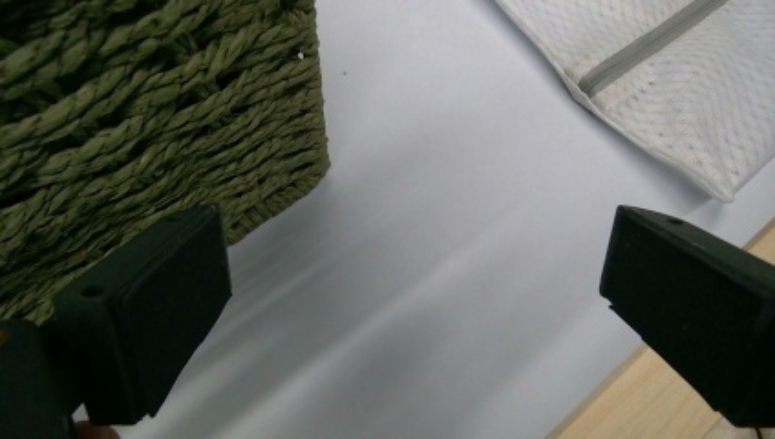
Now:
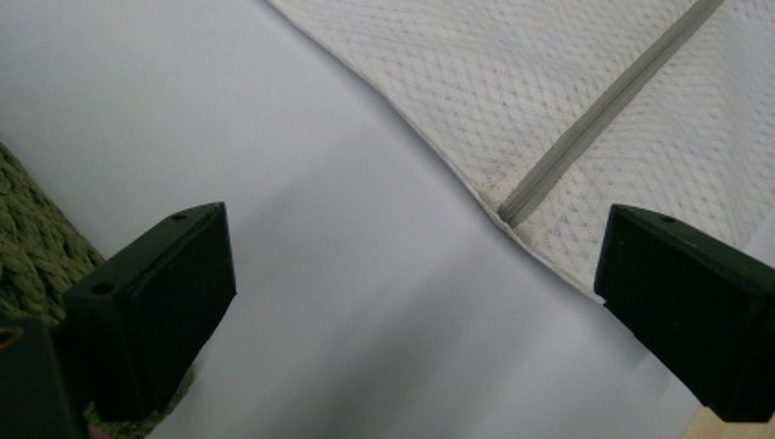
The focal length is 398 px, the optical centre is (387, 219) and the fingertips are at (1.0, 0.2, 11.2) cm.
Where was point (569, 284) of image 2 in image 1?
[634, 144]
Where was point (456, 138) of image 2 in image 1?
[547, 28]
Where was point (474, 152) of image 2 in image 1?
[561, 40]
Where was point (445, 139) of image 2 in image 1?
[538, 27]
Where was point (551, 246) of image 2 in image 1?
[621, 113]
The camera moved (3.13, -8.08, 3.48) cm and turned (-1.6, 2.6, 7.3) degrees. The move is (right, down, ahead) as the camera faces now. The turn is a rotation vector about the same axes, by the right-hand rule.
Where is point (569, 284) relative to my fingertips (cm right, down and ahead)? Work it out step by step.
Match in image 1: (634, 144)
Lens distortion: small
Corrected for the turn = (634, 144) rotated by (1.6, -2.6, -7.3) degrees = (599, 105)
Disparity in y = 105 - 284 = -179 px
Pixels from centre = 105 - 219 = -114 px
Depth = (focal length * move down - pixels from centre * move ahead) / disparity = (398 * (-8.08) - (-114) * 3.48) / (-179) = (-3215.84 - (-396.72)) / (-179) = -2819.12 / (-179) = 15.7 cm
Right of the camera = (x - centre x) * depth / focal length = (569 - 387) * 15.7 / 398 = 7.2 cm
Down from the camera = (y - centre y) * depth / focal length = (284 - 219) * 15.7 / 398 = 2.6 cm
From the fingertips = (right, down, depth) - fingertips = (7.2, 2.6, 15.7) - (1.0, 0.2, 11.2) = (6.2, 2.4, 4.5) cm
Between the fingers? no
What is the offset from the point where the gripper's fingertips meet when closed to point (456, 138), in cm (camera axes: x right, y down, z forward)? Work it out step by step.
Match in image 1: (547, 28)
Lens distortion: small
Corrected for the turn = (547, 28) rotated by (1.6, -2.6, -7.3) degrees = (503, 0)
Disparity in y = 0 - 138 = -138 px
Pixels from centre = 0 - 219 = -219 px
Depth = (focal length * move down - pixels from centre * move ahead) / disparity = (398 * (-8.08) - (-219) * 3.48) / (-138) = (-3215.84 - (-762.12)) / (-138) = -2453.72 / (-138) = 17.8 cm
Right of the camera = (x - centre x) * depth / focal length = (456 - 387) * 17.8 / 398 = 3.1 cm
Down from the camera = (y - centre y) * depth / focal length = (138 - 219) * 17.8 / 398 = -3.6 cm
From the fingertips = (right, down, depth) - fingertips = (3.1, -3.6, 17.8) - (1.0, 0.2, 11.2) = (2.1, -3.8, 6.6) cm
Between the fingers? no
